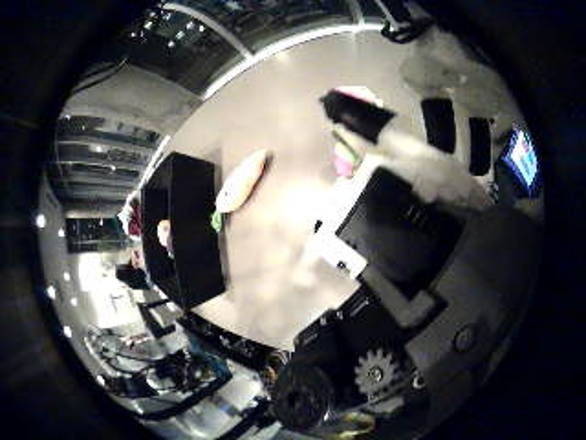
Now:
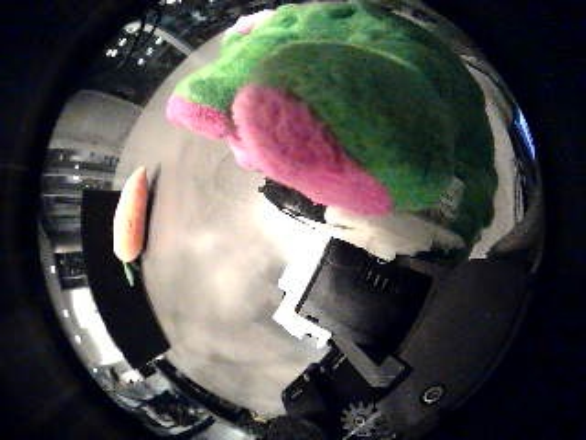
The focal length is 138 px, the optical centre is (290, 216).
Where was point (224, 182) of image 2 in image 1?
[332, 172]
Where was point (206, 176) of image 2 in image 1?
[320, 168]
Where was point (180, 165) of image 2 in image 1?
[297, 157]
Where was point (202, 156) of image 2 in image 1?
[317, 157]
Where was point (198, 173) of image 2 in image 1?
[315, 165]
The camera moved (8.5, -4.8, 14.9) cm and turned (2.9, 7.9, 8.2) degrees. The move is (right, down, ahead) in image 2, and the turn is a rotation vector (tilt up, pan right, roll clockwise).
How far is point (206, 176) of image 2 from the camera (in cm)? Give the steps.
Match in image 1: (320, 168)
Lens distortion: too large to triangulate
Depth by eye ~ 10.9 cm
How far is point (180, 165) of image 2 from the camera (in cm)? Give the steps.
Match in image 1: (297, 157)
Lens distortion: too large to triangulate
Depth by eye ~ 12.3 cm
